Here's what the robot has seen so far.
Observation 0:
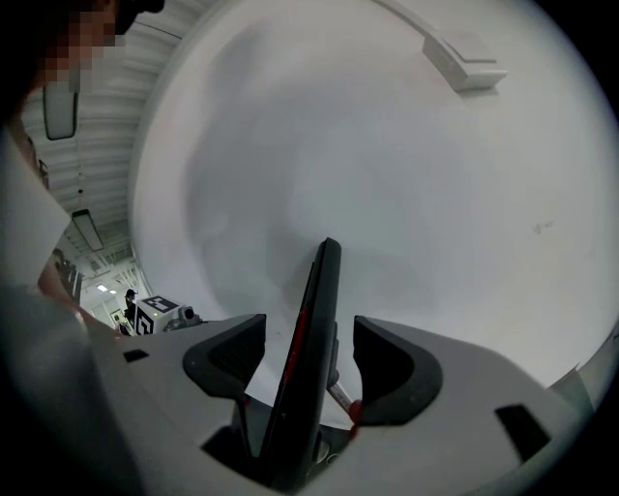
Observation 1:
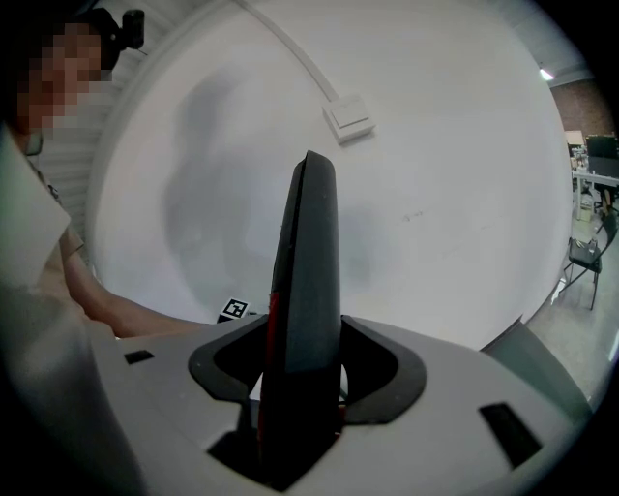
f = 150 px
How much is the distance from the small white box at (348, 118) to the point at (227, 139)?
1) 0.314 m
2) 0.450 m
1)
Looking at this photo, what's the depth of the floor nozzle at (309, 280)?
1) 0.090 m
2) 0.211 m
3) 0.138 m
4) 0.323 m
1)
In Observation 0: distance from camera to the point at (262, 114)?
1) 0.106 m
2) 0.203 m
2)
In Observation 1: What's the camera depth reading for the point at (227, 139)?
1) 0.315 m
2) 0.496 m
1)
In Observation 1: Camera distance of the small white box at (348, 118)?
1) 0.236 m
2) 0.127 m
1)
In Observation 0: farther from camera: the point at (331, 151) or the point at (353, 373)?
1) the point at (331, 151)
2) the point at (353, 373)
2)
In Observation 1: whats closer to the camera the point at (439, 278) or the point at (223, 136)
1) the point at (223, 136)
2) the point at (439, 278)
1)
